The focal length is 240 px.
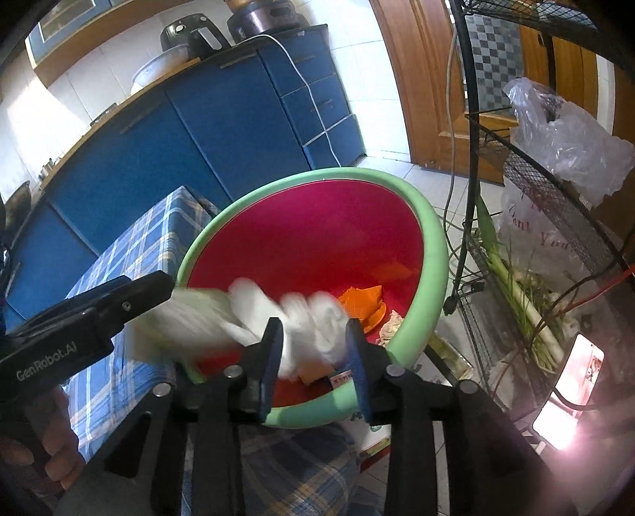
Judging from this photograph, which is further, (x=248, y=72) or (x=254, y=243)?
(x=248, y=72)

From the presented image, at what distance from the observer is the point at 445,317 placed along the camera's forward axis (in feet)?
1.93

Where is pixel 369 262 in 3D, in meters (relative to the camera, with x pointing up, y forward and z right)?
(0.001, 0.337, 0.077)

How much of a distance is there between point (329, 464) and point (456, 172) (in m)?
1.13

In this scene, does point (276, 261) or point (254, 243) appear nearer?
point (254, 243)

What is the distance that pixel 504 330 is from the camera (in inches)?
16.75

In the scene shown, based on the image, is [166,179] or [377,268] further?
[166,179]

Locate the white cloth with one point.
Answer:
[314,330]

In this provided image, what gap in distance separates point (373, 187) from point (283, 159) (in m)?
0.80

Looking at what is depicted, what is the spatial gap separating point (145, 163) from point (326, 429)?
2.553 ft

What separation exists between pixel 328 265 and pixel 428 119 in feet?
2.86

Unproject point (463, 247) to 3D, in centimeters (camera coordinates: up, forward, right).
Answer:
(3.1, 44.6, 31.5)

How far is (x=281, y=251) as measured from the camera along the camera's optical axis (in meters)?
0.32

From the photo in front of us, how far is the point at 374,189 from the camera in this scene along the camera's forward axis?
21.8cm

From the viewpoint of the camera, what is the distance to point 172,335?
140 millimetres

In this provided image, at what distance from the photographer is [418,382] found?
2.75 inches

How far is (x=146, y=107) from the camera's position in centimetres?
47.0

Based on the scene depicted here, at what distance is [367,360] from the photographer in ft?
0.28
